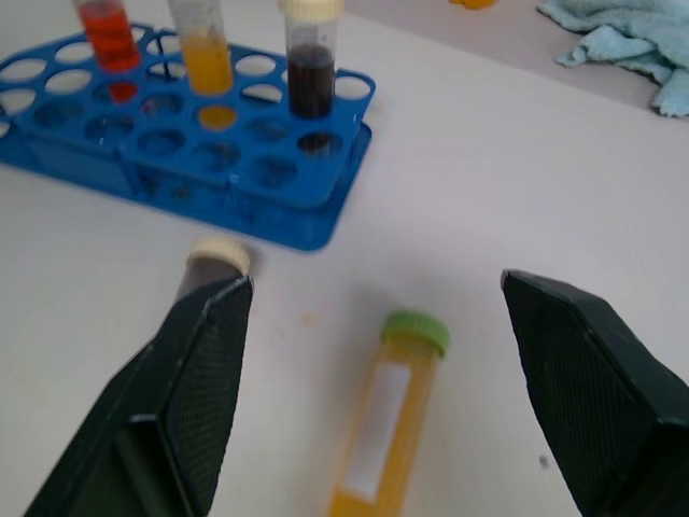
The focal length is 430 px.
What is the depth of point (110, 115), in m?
0.264
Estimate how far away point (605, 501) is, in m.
0.064
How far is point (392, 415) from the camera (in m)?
0.198
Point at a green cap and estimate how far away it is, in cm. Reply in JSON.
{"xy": [422, 325], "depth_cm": 19.6}
